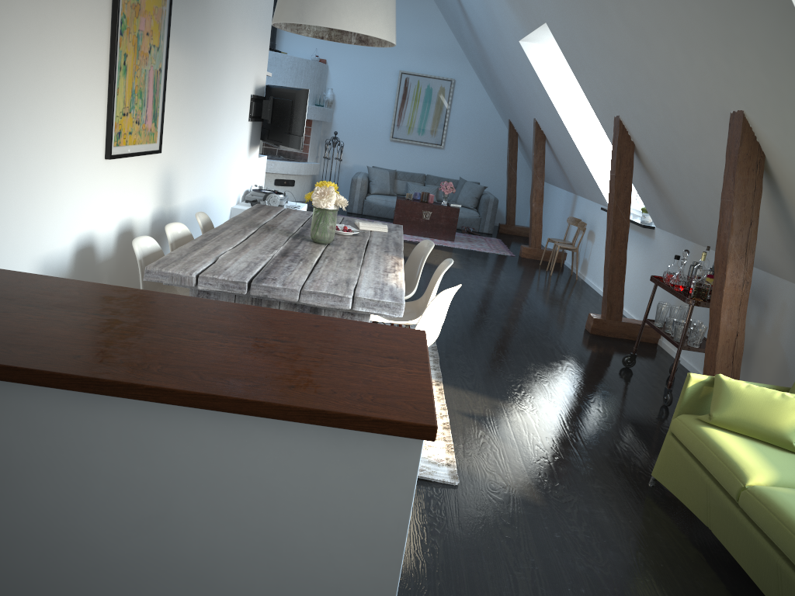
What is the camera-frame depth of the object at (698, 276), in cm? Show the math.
Edge pixels: (706, 247), (692, 297)
Actual size across the line of sight ≈ 35.4 cm
Apparent size = √((706 − 692)² + (297 − 247)²) = 52 px
Focal length ≈ 690 px
Depth = focal length × actual size ÷ apparent size = 690 × 35.4 ÷ 52 = 469.7 cm
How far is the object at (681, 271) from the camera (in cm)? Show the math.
Edge pixels: (689, 250), (672, 287)
Actual size across the line of sight ≈ 28.0 cm
Apparent size = √((689 − 672)² + (287 − 250)²) = 41 px
Depth = focal length × actual size ÷ apparent size = 690 × 28.0 ÷ 41 = 471.2 cm
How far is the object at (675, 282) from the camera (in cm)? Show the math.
Edge pixels: (662, 280), (686, 280)
Actual size across the line of sight ≈ 17.2 cm
Apparent size = 686 − 662 = 24 px
Depth = focal length × actual size ÷ apparent size = 690 × 17.2 ÷ 24 = 494.5 cm
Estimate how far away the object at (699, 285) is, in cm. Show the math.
Edge pixels: (704, 268), (697, 302)
Actual size across the line of sight ≈ 22.2 cm
Apparent size = √((704 − 697)² + (302 − 268)²) = 35 px
Depth = focal length × actual size ÷ apparent size = 690 × 22.2 ÷ 35 = 437.7 cm
